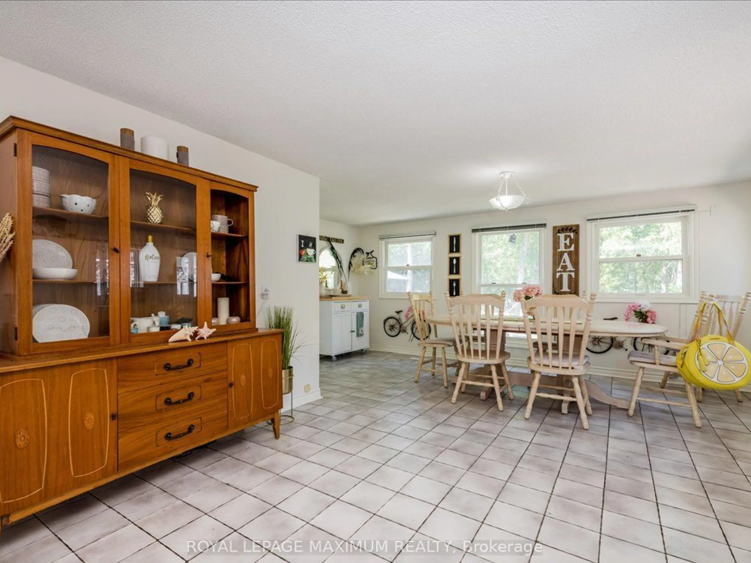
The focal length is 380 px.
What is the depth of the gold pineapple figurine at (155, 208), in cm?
230.3
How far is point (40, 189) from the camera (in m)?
1.824
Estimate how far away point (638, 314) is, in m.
4.508
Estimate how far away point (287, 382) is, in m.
3.199
